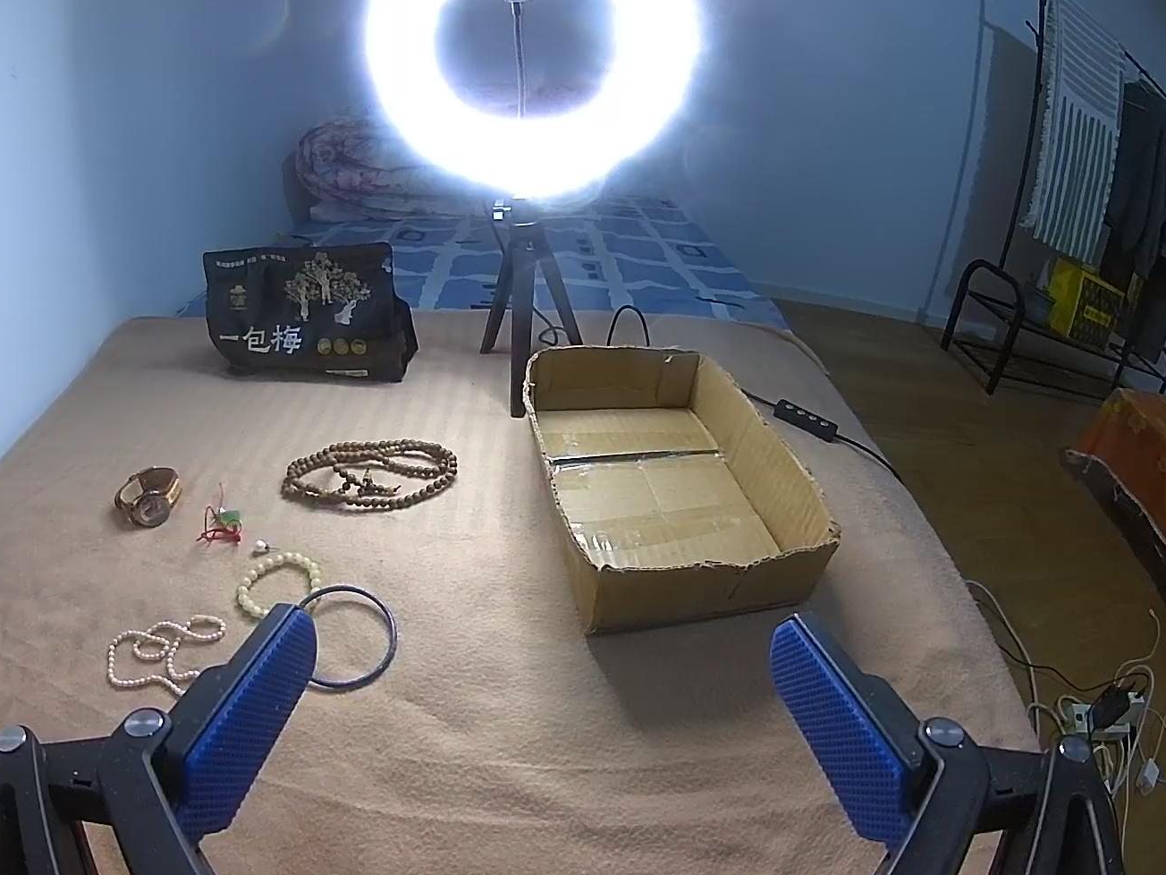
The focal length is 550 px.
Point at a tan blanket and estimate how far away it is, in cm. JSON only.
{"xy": [541, 806], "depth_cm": 23.6}
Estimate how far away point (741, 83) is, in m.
1.401
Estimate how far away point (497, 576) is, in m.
0.359
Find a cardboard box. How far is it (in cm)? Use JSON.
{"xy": [690, 512], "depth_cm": 40.9}
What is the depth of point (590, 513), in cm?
40.4
